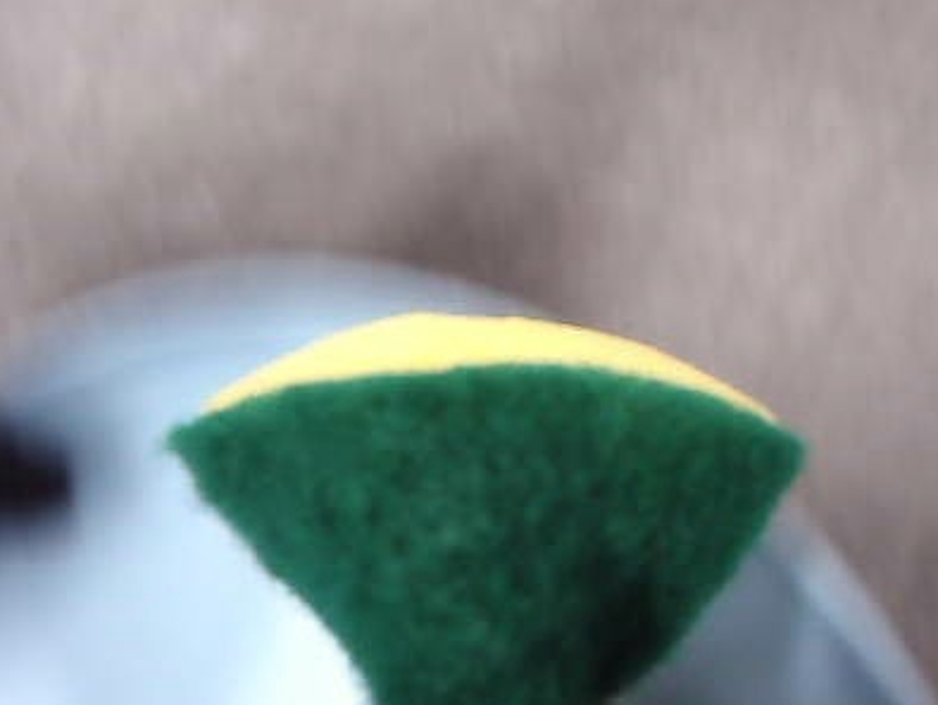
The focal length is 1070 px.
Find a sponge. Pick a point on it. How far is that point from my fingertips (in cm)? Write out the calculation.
Where the fingertips would meet: pixel (503, 673), depth: about 13.4 cm
Sponge: pixel (510, 503), depth: about 9.0 cm
Ahead = object depth - fingertip depth = 9.0 - 13.4 = -4.4 cm
Right of the fingertips: about 0.1 cm
Down from the fingertips: about -2.3 cm
Straight-line distance = sqrt(ahead^2 + right^2 + down^2) = sqrt((-4.4)^2 + 0.1^2 + (-2.3)^2) = 5.0 cm
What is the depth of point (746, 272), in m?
0.312
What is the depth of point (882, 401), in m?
0.290
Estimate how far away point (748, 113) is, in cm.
33.3
